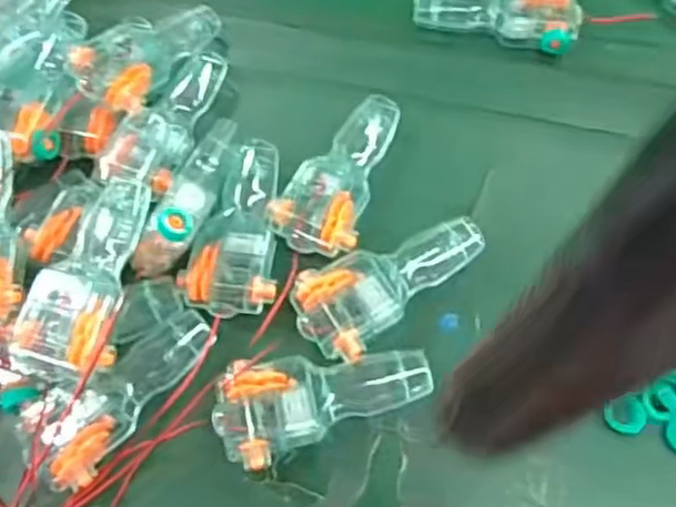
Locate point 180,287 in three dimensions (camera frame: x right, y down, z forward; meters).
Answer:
(-0.100, 0.022, 0.447)

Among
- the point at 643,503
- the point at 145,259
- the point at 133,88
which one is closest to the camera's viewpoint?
the point at 643,503

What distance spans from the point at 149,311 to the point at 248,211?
91 mm

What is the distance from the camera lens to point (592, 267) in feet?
1.392

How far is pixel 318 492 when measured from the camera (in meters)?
0.404

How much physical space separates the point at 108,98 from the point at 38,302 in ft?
0.506

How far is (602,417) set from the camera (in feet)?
1.352

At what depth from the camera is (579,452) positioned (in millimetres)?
408

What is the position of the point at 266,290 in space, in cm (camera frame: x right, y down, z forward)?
(-4.4, 2.3, 43.8)

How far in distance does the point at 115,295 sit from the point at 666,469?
1.081ft

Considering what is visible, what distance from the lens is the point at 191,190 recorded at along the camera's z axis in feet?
1.464

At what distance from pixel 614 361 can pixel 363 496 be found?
0.545 feet

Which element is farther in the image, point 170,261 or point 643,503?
point 170,261

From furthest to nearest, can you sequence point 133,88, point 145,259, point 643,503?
1. point 133,88
2. point 145,259
3. point 643,503

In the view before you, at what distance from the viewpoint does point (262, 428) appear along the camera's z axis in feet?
1.327

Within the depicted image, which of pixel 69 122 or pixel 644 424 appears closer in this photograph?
pixel 644 424

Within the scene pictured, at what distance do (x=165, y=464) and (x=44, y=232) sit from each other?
16.3 cm

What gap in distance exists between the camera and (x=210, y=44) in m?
0.549

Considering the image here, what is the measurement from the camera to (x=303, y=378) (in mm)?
410

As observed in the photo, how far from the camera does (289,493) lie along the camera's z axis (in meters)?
0.406

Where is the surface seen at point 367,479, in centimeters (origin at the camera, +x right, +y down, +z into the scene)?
(1.7, 13.0, 40.7)

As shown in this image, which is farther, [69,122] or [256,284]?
[69,122]

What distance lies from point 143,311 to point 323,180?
0.144 meters
